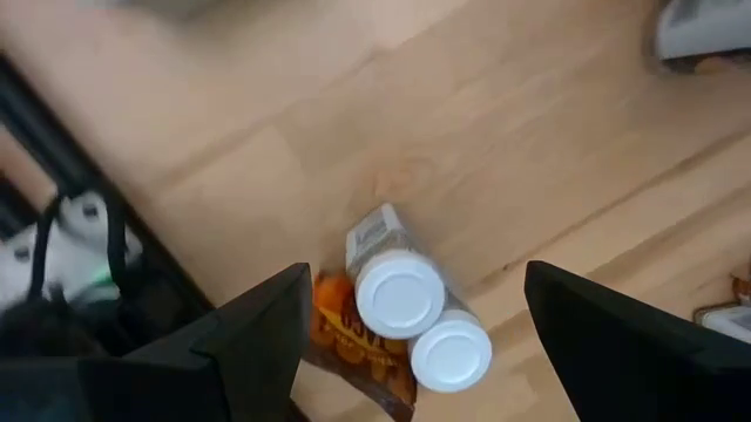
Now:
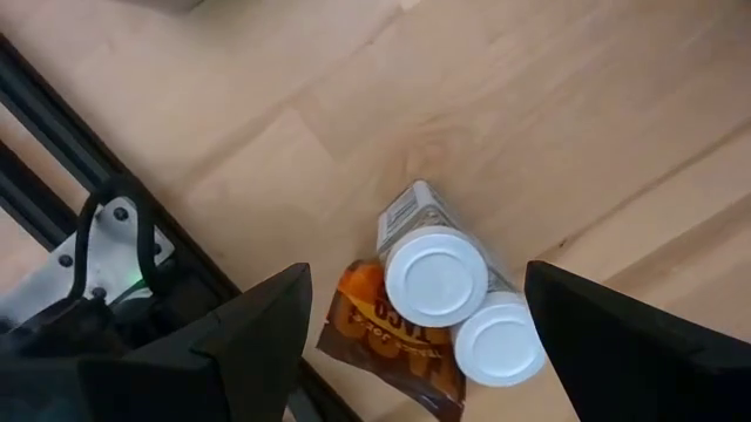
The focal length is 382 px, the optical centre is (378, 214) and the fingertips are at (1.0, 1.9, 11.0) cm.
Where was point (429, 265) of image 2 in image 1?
[396, 284]
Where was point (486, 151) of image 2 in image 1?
[447, 182]
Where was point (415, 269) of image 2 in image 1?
[384, 286]
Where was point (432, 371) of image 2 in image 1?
[389, 377]
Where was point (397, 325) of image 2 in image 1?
[360, 335]
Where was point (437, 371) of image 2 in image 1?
[393, 377]
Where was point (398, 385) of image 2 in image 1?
[362, 388]
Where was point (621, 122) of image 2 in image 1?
[564, 166]
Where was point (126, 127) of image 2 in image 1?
[103, 125]
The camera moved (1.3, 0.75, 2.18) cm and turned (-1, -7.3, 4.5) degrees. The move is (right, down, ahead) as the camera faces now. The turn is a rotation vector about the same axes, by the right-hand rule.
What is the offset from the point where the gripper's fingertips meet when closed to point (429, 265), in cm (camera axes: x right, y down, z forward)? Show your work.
In image 1: (396, 284)
Lens distortion: small
Corrected for the turn = (396, 284) rotated by (1, 7.3, -4.5) degrees = (450, 275)
Shift in x = 450 - 429 = 21 px
Pixels from centre = 450 - 378 = 72 px
Depth = (focal length · move right - pixels from centre · move ahead) / shift = (382 · 1.3 - 72 · 2.18) / 21 = (496.6 - 156.96) / 21 = 339.64 / 21 = 16.2 cm
Right of the camera = (x - centre x) · depth / focal length = (429 - 378) · 16.2 / 382 = 2.2 cm
Down from the camera = (y - centre y) · depth / focal length = (265 - 214) · 16.2 / 382 = 2.2 cm
Offset = (right, down, depth) - fingertips = (2.2, 2.2, 16.2) - (1.0, 1.9, 11.0) = (1.2, 0.3, 5.2) cm
Between the fingers? no
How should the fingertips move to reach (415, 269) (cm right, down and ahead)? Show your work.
In image 1: (384, 286)
Lens distortion: small
Corrected for the turn = (384, 286) rotated by (1, 7.3, -4.5) degrees = (438, 277)
Shift in x = 438 - 415 = 23 px
Pixels from centre = 438 - 378 = 60 px
Depth = (focal length · move right - pixels from centre · move ahead) / shift = (382 · 1.3 - 60 · 2.18) / 23 = (496.6 - 130.8) / 23 = 365.8 / 23 = 15.9 cm
Right of the camera = (x - centre x) · depth / focal length = (415 - 378) · 15.9 / 382 = 1.5 cm
Down from the camera = (y - centre y) · depth / focal length = (269 - 214) · 15.9 / 382 = 2.3 cm
Offset = (right, down, depth) - fingertips = (1.5, 2.3, 15.9) - (1.0, 1.9, 11.0) = (0.5, 0.4, 4.9) cm
Between the fingers? no
